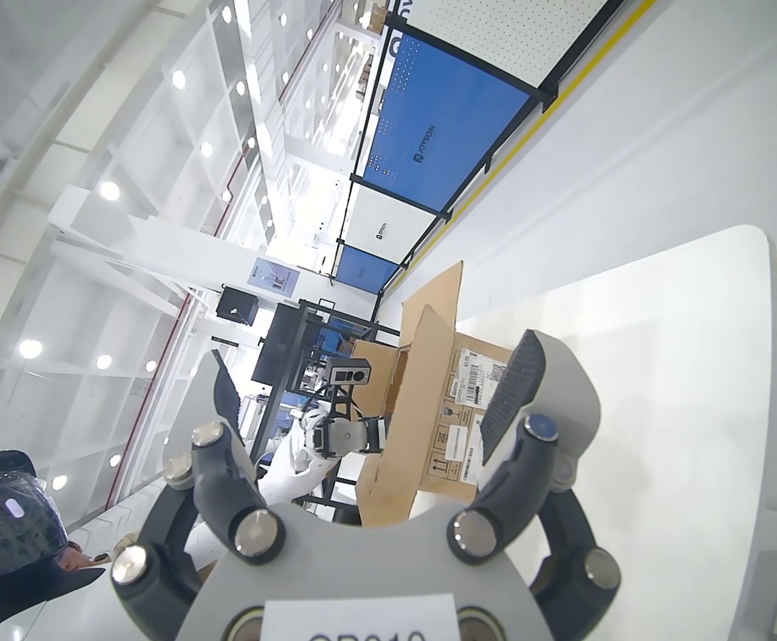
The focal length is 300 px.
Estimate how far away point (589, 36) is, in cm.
152.8
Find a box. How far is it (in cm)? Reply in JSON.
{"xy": [425, 365], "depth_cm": 39.9}
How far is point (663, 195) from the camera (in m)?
0.97
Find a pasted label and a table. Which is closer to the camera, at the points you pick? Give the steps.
Pasted label: pixel (471, 399), depth ≈ 41.6 cm
Table: pixel (668, 365), depth ≈ 28.8 cm
Compare the depths: 28.8 < 41.6
Closer to the camera: table
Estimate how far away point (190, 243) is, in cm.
389.4
